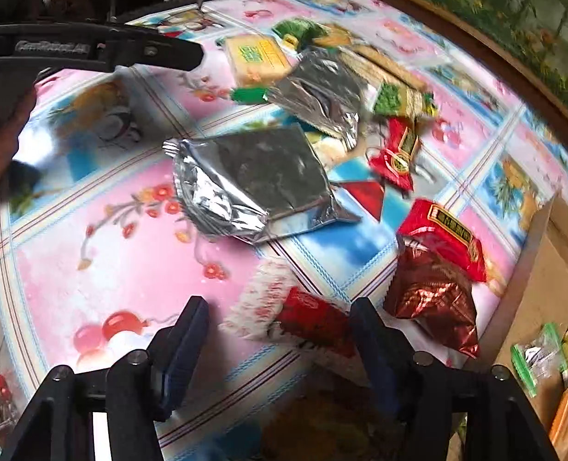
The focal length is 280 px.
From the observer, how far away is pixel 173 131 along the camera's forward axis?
17.4cm

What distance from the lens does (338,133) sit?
18.4cm

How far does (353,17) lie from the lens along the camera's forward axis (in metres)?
0.35

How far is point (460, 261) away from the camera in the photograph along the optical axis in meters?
0.14

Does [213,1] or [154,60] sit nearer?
[154,60]

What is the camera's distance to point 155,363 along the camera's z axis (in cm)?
7.1

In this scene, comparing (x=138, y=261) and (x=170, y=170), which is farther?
(x=170, y=170)

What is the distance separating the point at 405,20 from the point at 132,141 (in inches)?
20.44

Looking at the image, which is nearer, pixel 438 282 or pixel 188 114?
pixel 438 282

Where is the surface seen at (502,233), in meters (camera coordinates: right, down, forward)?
(0.174, 0.003, 0.175)

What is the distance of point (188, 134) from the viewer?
0.572 feet

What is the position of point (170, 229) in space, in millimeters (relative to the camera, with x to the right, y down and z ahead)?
(-59, -1, 140)

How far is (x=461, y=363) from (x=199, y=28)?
0.40 meters

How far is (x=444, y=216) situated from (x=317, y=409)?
126 millimetres

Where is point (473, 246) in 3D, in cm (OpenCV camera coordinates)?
(12.2, 1.0, 15.2)

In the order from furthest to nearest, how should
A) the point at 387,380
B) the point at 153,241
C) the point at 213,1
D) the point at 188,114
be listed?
the point at 213,1 → the point at 188,114 → the point at 153,241 → the point at 387,380

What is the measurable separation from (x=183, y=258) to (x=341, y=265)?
3.18 inches

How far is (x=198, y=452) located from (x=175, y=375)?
57 millimetres

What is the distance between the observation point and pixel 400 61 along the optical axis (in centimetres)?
28.8

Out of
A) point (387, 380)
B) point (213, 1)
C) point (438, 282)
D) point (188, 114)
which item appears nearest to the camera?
point (387, 380)

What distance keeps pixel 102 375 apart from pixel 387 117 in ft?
0.77

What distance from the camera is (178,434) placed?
9.3 cm

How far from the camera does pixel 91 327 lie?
4.22 inches
